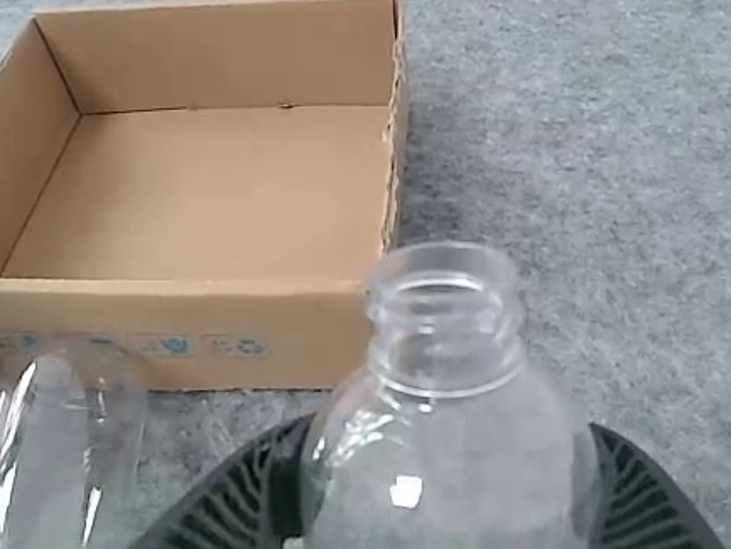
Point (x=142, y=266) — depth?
roughly 33 centimeters
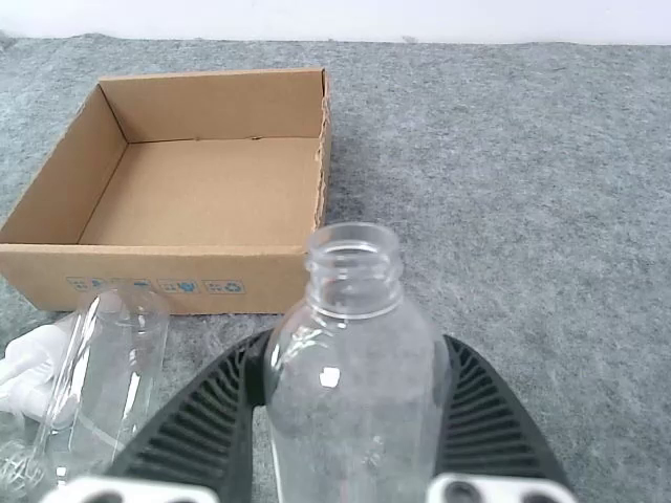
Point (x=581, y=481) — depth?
roughly 22 centimeters
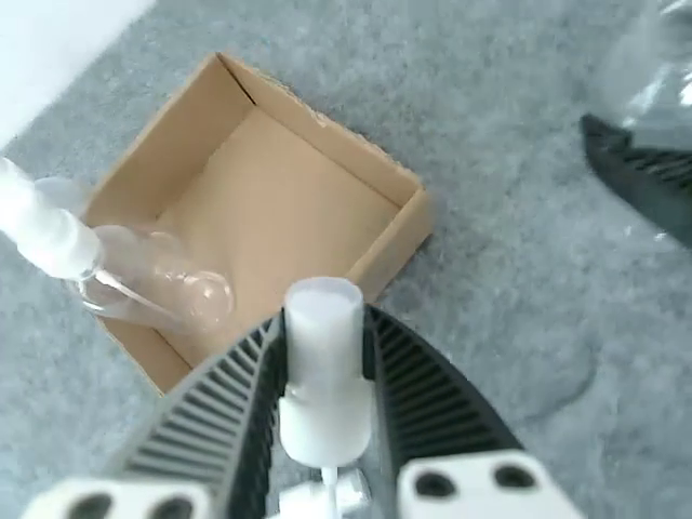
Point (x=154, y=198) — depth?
roughly 35 centimeters
